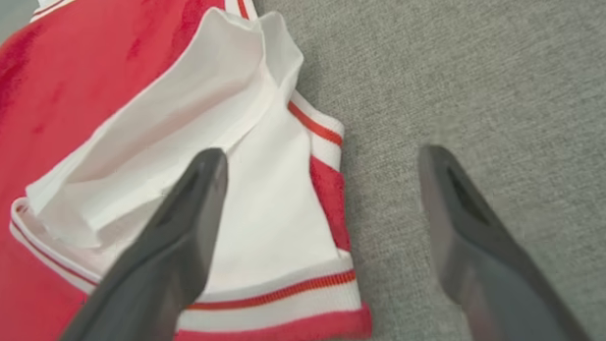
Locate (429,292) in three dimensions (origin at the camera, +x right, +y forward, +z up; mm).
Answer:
(37, 146, -36)

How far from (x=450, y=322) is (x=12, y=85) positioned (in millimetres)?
296

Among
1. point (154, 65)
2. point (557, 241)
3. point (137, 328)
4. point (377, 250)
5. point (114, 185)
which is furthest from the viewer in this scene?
point (154, 65)

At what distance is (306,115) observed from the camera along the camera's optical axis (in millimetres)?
171

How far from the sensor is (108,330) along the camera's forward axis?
6.8 cm

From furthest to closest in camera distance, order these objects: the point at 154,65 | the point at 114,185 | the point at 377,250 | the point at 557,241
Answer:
the point at 154,65 → the point at 114,185 → the point at 377,250 → the point at 557,241

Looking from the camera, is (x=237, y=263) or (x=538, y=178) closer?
(x=538, y=178)

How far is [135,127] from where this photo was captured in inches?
6.78

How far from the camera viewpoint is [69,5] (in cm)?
30.3

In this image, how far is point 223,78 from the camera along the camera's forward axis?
6.77 inches

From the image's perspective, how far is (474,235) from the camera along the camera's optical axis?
0.08 m

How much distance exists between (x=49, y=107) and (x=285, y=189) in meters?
0.18

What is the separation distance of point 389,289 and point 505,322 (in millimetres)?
84

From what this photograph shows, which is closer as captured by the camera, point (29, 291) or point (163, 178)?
point (163, 178)

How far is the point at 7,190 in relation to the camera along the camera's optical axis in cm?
26.9

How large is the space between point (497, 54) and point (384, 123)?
43mm

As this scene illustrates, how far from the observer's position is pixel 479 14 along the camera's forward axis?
162 millimetres

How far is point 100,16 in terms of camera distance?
0.27 meters

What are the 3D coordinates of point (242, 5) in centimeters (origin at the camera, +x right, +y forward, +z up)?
(-2.8, 21.6, 7.6)

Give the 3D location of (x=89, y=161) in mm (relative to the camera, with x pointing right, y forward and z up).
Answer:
(-76, 172, 3)

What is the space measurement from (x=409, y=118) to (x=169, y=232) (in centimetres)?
10.4

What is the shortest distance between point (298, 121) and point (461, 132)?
5.4 centimetres

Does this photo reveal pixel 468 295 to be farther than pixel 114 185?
No
